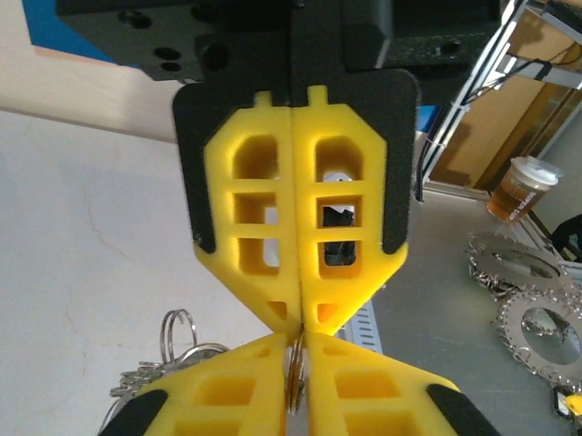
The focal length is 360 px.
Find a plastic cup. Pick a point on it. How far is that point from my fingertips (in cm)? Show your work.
Where the fingertips would meet: at (297, 350), depth ~ 9.4 cm
Plastic cup: at (530, 177), depth ~ 71.3 cm
Forward = object depth - fingertip depth = 71.3 - 9.4 = 61.9 cm
Right of the fingertips ~ 48.0 cm
Down from the fingertips ~ -11.5 cm
Distance = sqrt(forward**2 + right**2 + down**2) = sqrt(61.9**2 + 48.0**2 + (-11.5)**2) = 79.2 cm
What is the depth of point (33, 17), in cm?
60.4
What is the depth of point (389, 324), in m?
0.506
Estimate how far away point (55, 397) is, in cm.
34.6
